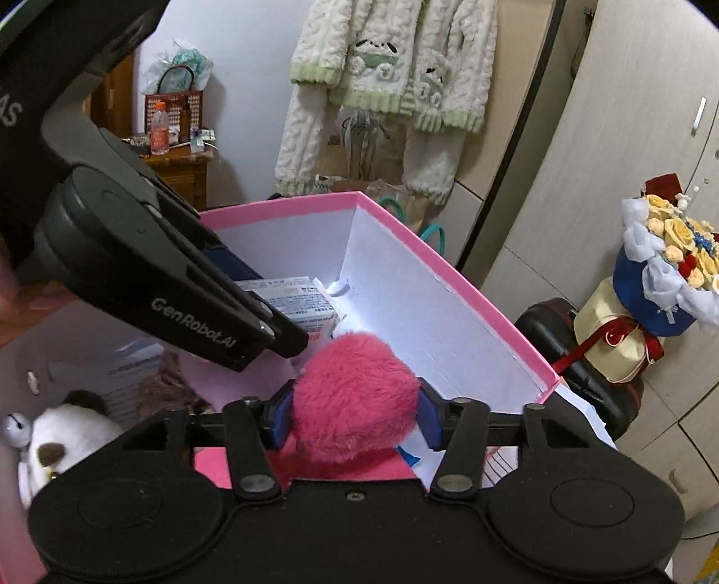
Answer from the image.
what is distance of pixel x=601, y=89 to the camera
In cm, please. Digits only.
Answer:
47.7
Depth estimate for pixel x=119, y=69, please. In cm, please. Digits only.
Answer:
75.6
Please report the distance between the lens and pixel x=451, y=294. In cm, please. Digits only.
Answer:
20.5
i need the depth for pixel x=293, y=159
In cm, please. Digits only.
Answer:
85.2
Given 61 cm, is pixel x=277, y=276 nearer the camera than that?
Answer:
yep
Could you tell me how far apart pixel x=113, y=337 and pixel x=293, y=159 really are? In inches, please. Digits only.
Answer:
30.7
